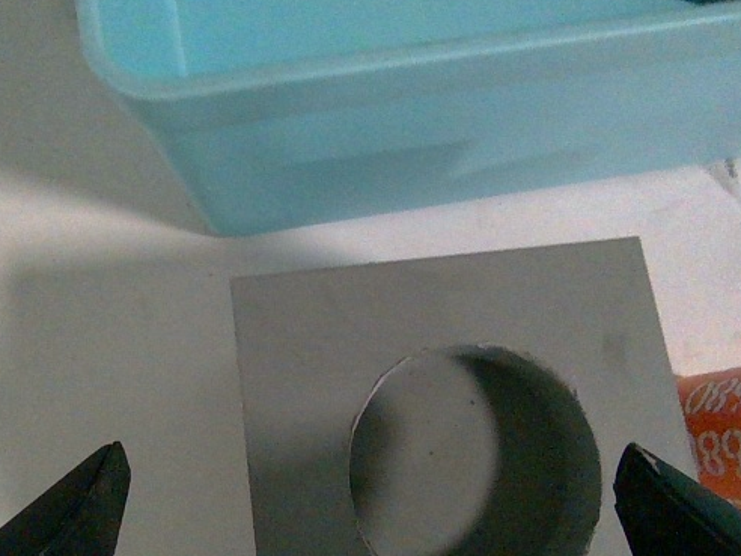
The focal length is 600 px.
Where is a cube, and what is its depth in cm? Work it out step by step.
Location: (323, 392)
Endpoints: (250, 493), (691, 453)
Apparent size = √((691 − 250)² + (493 − 453)²) = 443 px
True size ≈ 8.9 cm
Distance from the camera = focal length × true size ÷ apparent size = 600 × 8.9 ÷ 443 = 12.1 cm
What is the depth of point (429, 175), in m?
0.18
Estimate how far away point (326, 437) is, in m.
0.12
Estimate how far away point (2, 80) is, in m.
0.22
